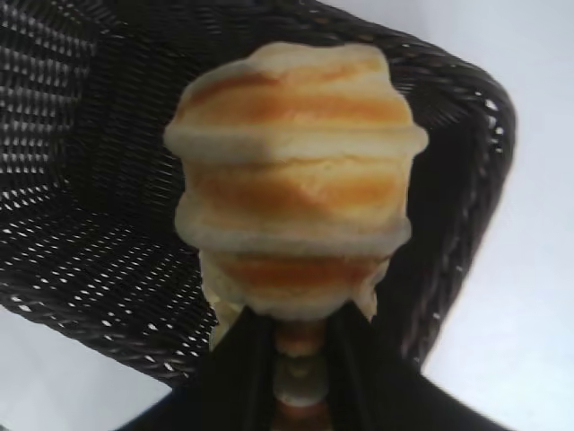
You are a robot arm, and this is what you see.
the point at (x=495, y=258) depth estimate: 29.0 cm.
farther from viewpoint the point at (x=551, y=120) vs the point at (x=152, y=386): The point at (x=152, y=386).
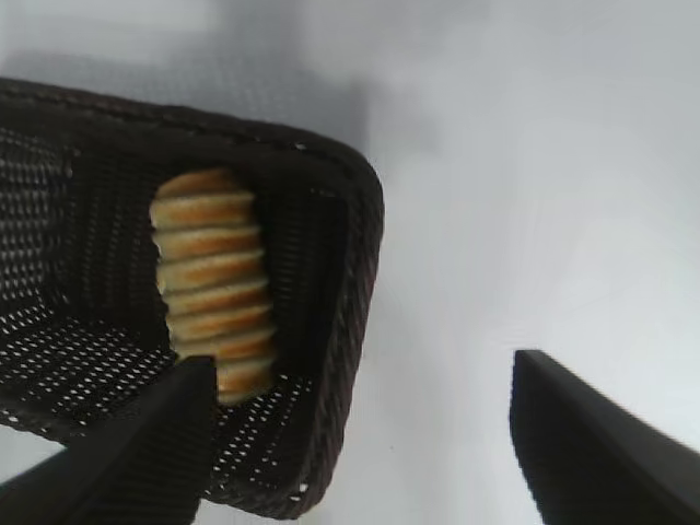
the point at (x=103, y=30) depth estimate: 31.5 cm.
